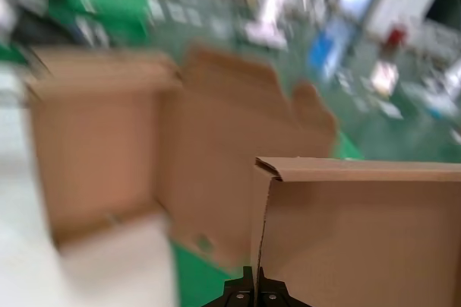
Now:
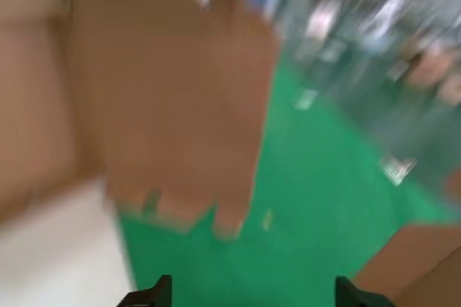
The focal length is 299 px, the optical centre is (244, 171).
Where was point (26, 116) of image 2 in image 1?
[127, 134]
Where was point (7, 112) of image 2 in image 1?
[116, 130]
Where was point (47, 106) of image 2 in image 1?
[144, 128]
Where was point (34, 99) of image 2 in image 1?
[136, 122]
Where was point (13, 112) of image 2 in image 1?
[120, 130]
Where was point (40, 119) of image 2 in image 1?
[137, 137]
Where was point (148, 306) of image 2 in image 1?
on the gripper
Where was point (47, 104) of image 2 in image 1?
[144, 126]
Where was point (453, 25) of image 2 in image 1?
out of view
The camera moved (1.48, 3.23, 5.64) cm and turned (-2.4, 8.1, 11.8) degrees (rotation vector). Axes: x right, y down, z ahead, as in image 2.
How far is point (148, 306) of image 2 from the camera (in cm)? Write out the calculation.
In image 1: it moves with the camera, so can't triangulate
Depth ≈ 12.0 cm
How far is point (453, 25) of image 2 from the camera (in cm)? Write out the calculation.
In image 1: out of view, so can't triangulate
Depth ≈ 238.9 cm
